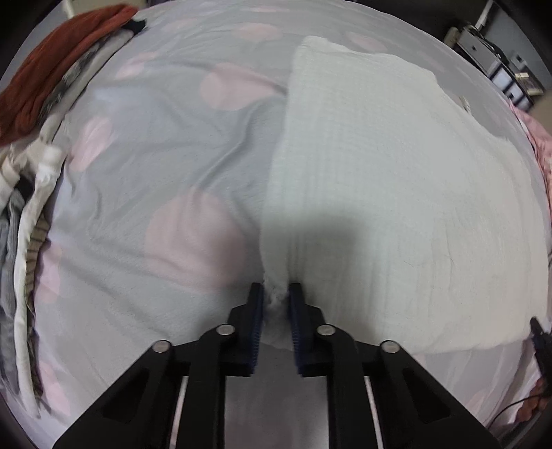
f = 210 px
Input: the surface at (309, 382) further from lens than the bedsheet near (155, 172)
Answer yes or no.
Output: No.
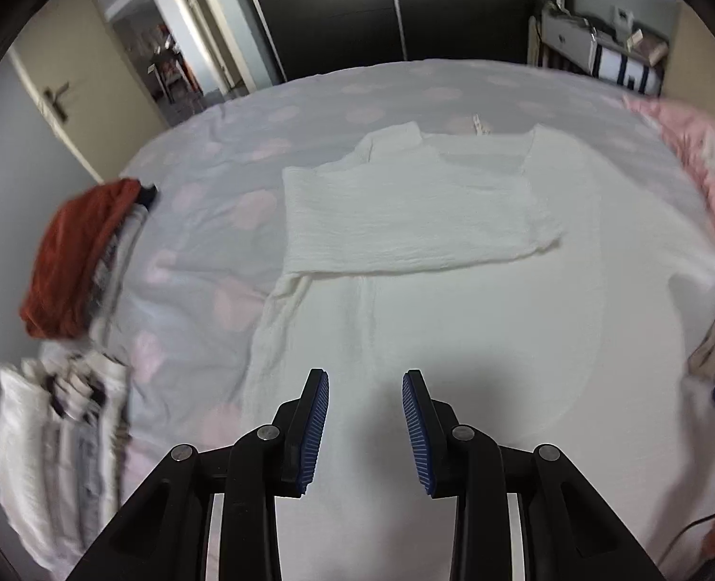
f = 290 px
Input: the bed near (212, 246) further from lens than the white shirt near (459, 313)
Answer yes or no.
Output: Yes.
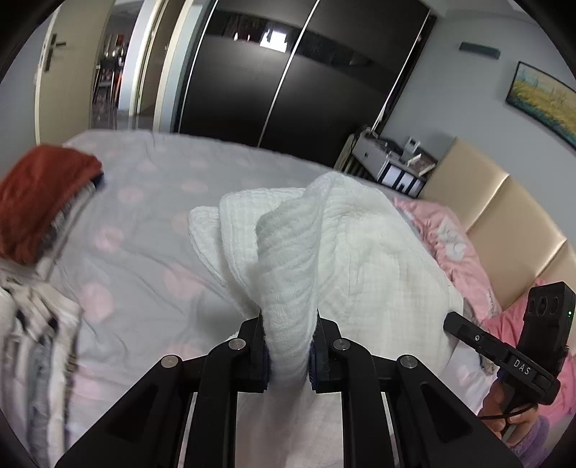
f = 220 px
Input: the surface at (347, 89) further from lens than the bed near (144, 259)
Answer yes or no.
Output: Yes.
